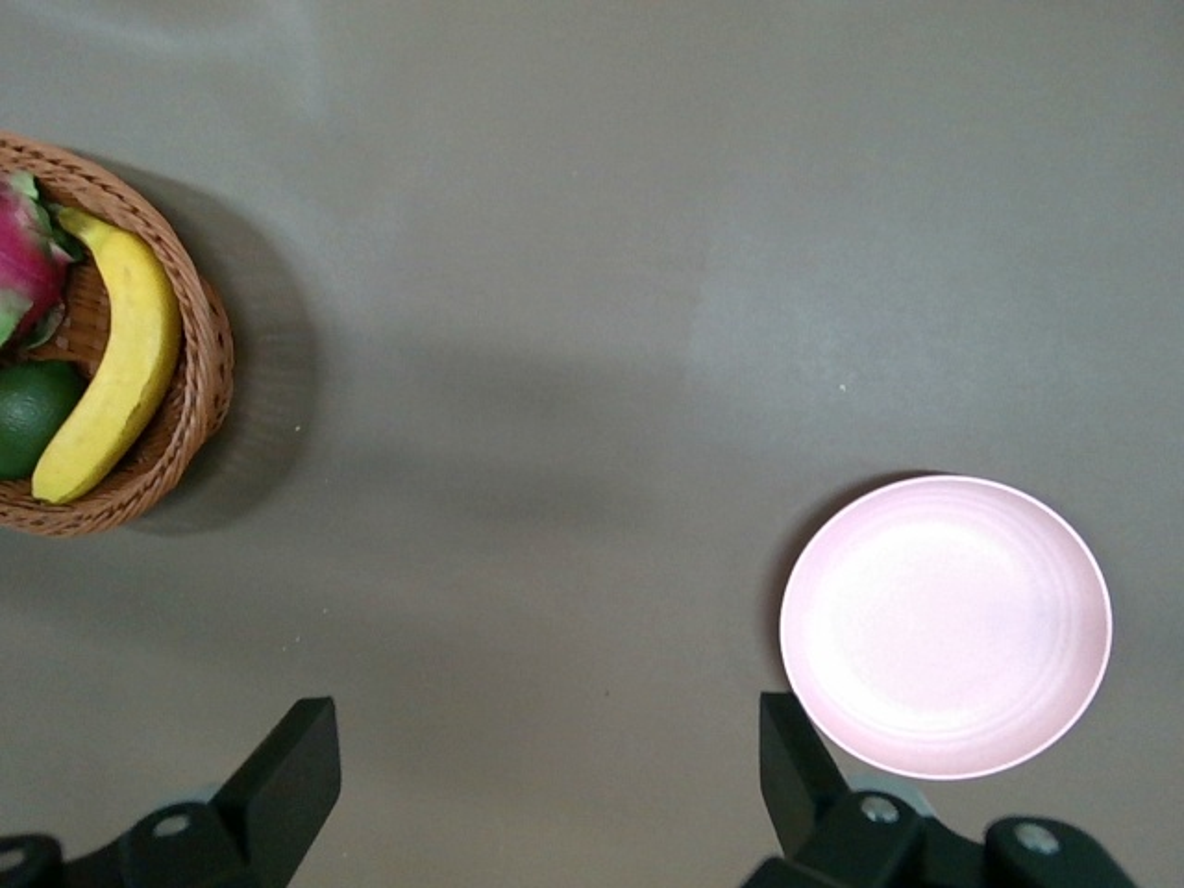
Is the left half of the image free of the banana?
No.
Working up from the photo's lower edge, would the banana be met sooner than the dragon fruit @ (39, 250)?
Yes.
If this picture were rotated 90 degrees clockwise, which of the banana or the dragon fruit @ (39, 250) would be further left?
The banana.
